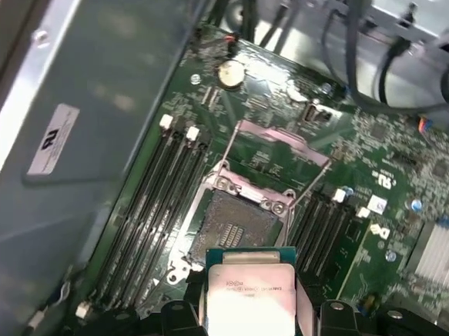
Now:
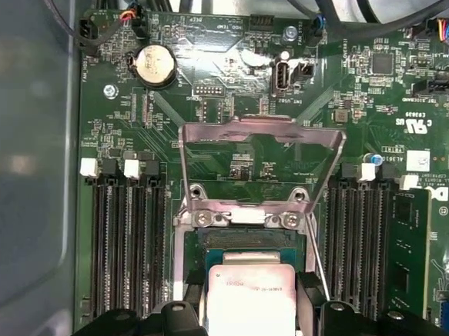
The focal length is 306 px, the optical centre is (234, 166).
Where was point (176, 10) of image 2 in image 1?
[257, 43]
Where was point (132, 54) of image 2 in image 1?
[219, 60]
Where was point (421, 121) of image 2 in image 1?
[389, 179]
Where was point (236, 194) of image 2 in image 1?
[249, 177]
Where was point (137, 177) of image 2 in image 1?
[193, 140]
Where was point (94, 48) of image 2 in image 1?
[197, 47]
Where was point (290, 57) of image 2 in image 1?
[319, 103]
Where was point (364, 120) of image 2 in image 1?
[351, 163]
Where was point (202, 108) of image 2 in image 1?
[249, 113]
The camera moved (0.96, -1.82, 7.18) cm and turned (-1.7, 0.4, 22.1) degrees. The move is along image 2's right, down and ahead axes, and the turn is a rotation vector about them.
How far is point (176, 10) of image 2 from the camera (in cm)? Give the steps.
Same point in image 1: (257, 43)
Lens distortion: small
Without the rotation = (257, 43) rotated by (1.7, -0.4, -22.1) degrees = (205, 33)
Parallax in x = 205 − 176 = 29 px
Pixels from centre = 205 − 234 = -29 px
Depth = (focal length × move right − pixels from centre × move ahead) ÷ parallax = (306 × 0.96 − (-29) × 7.18) ÷ 29 = (293.76 − (-208.22)) ÷ 29 = 501.98 ÷ 29 = 17.3 cm
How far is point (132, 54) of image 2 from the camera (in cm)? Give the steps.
Same point in image 1: (219, 60)
Lens distortion: small
Without the rotation = (219, 60) rotated by (1.7, -0.4, -22.1) degrees = (176, 64)
Parallax in x = 176 − 132 = 44 px
Pixels from centre = 176 − 234 = -58 px
Depth = (focal length × move right − pixels from centre × move ahead) ÷ parallax = (306 × 0.96 − (-58) × 7.18) ÷ 44 = (293.76 − (-416.44)) ÷ 44 = 710.2 ÷ 44 = 16.1 cm
